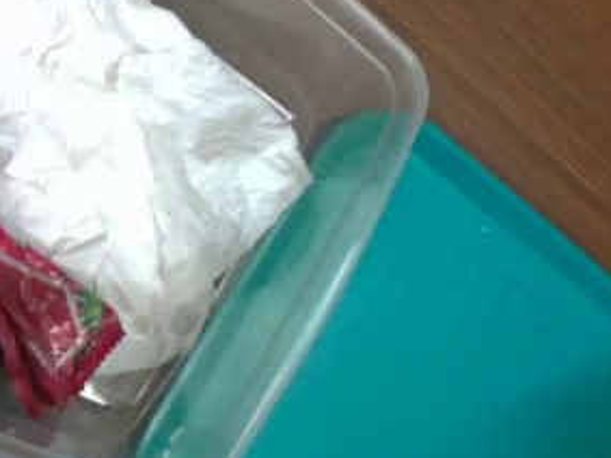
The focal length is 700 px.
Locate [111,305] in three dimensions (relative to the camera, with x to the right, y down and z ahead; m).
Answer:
(-0.075, 0.031, 0.296)

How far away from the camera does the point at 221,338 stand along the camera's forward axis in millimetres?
336

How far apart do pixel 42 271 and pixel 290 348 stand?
0.10m

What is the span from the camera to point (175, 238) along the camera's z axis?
11.95 inches

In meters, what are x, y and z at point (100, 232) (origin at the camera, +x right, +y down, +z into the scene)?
(-0.077, 0.002, 0.293)

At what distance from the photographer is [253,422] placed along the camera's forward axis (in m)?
0.24

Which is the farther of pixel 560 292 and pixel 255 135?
pixel 560 292

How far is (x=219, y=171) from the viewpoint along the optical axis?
299 millimetres

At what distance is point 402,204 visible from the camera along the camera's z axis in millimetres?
379

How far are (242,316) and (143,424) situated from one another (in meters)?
0.07

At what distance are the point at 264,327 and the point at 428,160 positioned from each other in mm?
134

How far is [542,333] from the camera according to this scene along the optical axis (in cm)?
41.3

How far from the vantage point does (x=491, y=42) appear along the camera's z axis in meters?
0.41

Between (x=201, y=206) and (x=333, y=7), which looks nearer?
(x=333, y=7)

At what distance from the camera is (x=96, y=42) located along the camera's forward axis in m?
0.29

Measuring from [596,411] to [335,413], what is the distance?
188 mm

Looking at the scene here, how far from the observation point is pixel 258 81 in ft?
1.07

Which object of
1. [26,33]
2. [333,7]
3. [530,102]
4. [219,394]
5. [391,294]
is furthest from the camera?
[530,102]

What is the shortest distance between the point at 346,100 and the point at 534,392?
8.70 inches

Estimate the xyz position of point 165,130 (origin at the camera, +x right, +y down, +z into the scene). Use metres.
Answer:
(-0.053, -0.038, 0.299)

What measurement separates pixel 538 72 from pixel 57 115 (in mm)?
272

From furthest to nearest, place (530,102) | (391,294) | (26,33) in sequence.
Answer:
(530,102)
(391,294)
(26,33)

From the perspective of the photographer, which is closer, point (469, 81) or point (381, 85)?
point (381, 85)
